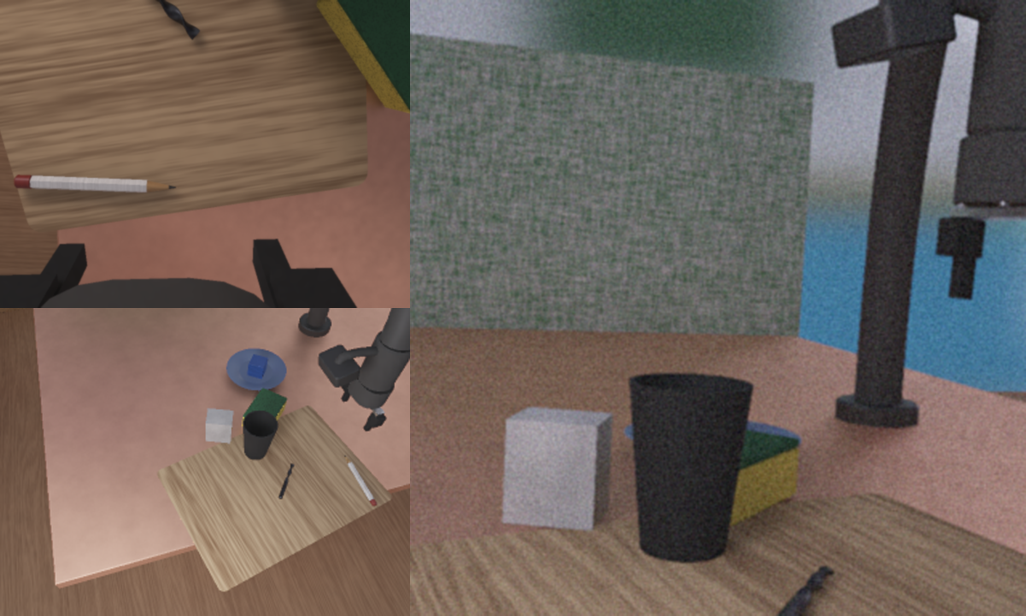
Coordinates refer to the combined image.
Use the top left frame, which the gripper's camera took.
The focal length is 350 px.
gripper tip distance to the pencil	16 cm
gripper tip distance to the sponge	20 cm
